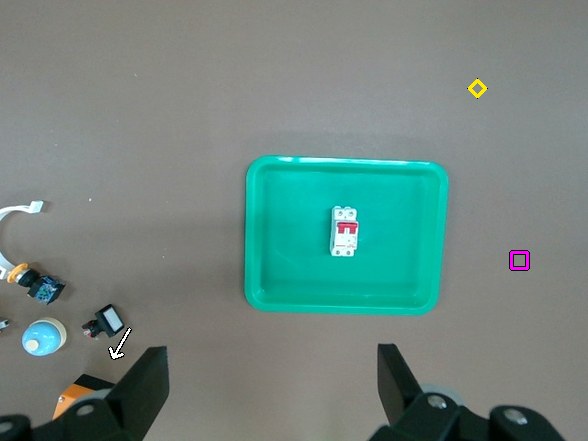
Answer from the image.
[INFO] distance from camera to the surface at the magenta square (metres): 0.628
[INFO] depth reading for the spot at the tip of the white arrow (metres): 0.653
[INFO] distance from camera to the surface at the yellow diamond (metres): 0.587
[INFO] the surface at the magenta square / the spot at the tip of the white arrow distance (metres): 0.759
